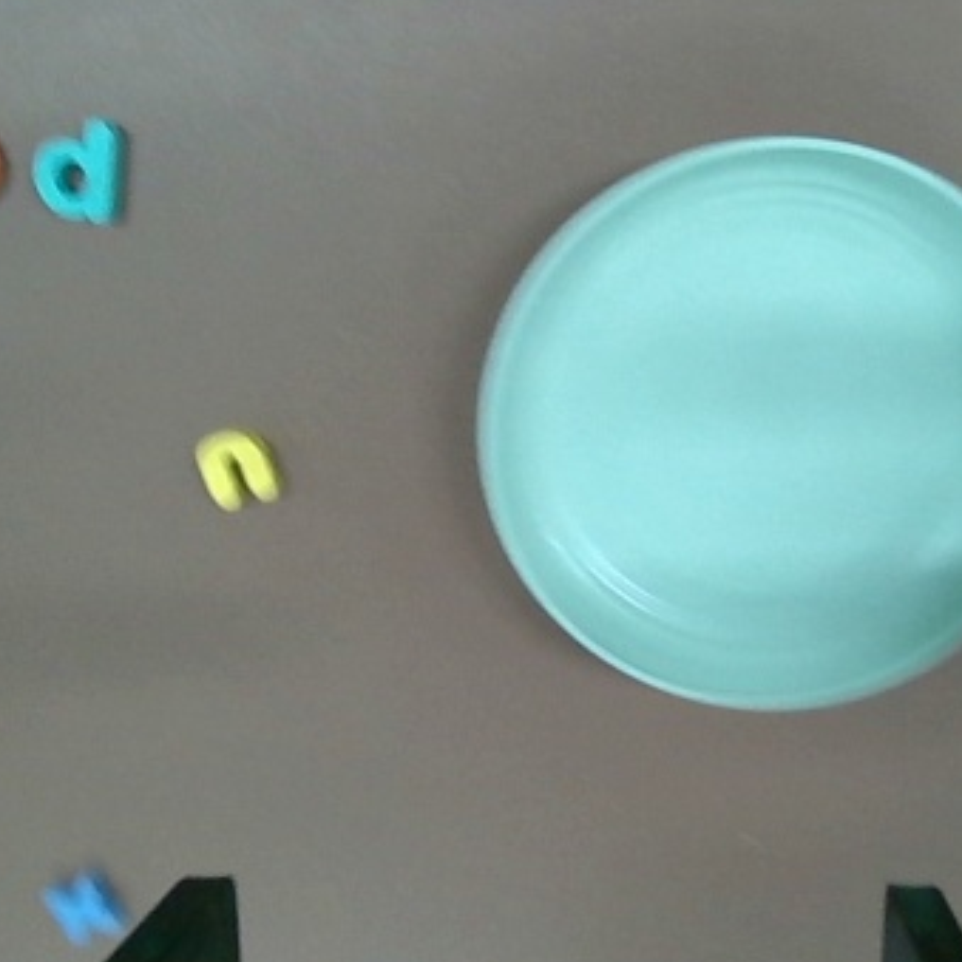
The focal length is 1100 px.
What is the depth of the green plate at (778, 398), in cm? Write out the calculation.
Real size ≈ 19.9 cm
Edges: (778, 140), (778, 708)
Size in pixels = 708 - 140 = 568 px
Distance = focal length · real size / size in pixels = 1100 · 19.9 / 568 = 38.5 cm
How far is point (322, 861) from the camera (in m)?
0.454
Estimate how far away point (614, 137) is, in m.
0.361
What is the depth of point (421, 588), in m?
0.413
